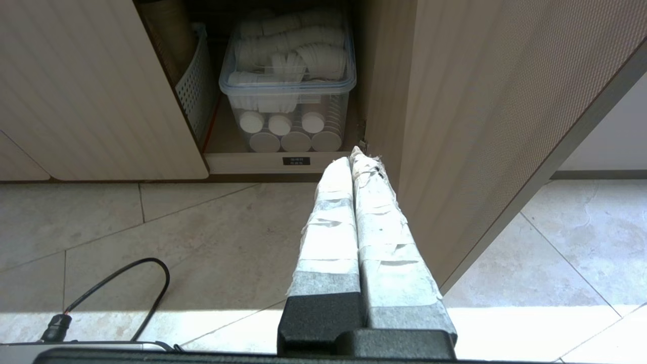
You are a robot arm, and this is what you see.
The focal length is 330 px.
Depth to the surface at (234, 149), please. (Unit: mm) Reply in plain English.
It's about 890 mm away.
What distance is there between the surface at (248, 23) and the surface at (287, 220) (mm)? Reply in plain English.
Straight line: 538 mm.
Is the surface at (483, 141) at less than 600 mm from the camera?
yes
